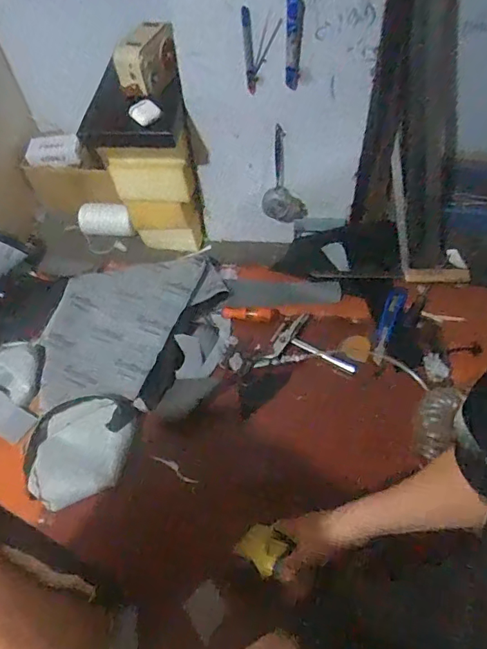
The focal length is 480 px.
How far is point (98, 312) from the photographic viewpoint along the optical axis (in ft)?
3.181

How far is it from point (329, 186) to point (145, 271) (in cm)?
43.0

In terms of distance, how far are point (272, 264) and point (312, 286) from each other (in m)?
0.124

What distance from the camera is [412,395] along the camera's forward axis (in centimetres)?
87.8

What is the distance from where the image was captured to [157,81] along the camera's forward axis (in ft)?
2.709

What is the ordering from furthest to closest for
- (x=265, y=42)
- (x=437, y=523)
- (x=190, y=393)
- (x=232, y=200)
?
(x=232, y=200), (x=190, y=393), (x=265, y=42), (x=437, y=523)

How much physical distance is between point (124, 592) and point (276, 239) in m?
0.759

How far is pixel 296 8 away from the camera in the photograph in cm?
73.2

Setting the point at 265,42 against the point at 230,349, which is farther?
the point at 230,349

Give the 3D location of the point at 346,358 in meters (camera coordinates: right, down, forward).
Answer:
(0.197, 0.065, 0.927)

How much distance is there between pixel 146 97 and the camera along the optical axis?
0.837 metres

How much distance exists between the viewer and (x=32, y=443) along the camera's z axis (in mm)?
832

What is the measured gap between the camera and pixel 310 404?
0.888 metres

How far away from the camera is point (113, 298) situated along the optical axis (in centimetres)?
98.9

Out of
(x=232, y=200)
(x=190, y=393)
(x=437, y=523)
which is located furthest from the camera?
(x=232, y=200)

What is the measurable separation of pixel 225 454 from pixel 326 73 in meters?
0.685

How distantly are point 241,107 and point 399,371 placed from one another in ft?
1.856

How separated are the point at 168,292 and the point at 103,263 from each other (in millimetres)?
234

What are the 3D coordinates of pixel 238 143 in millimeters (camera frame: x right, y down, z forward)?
(-10, -345, 921)

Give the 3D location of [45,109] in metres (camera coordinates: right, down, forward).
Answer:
(-0.471, -0.512, 1.148)

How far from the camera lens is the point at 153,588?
0.705m

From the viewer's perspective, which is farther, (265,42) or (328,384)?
(328,384)

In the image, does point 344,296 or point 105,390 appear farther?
point 344,296
